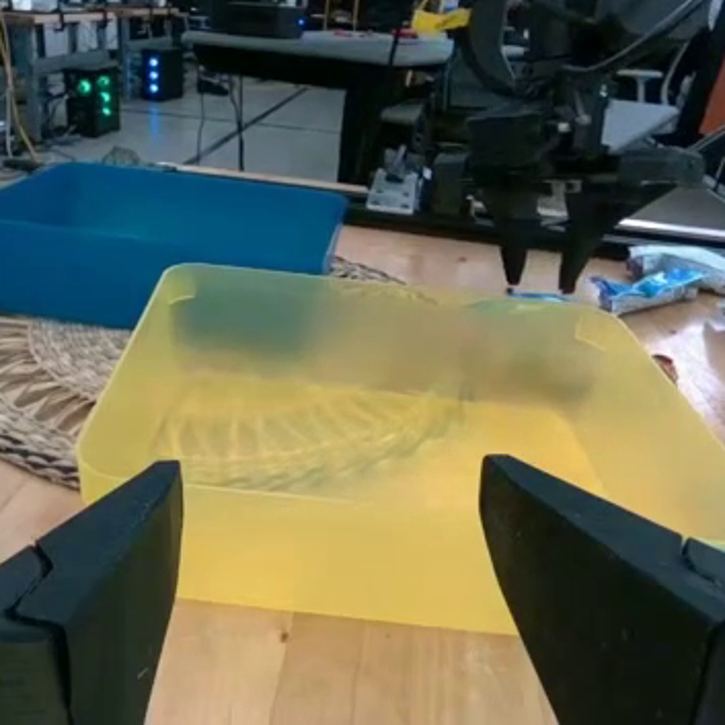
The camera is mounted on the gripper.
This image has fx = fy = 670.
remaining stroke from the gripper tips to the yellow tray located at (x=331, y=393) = 0.284 meters
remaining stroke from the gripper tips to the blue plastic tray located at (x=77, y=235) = 0.331 meters
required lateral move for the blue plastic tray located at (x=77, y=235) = Left
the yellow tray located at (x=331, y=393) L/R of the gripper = Right
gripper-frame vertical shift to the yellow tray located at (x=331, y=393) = 0.103 meters down
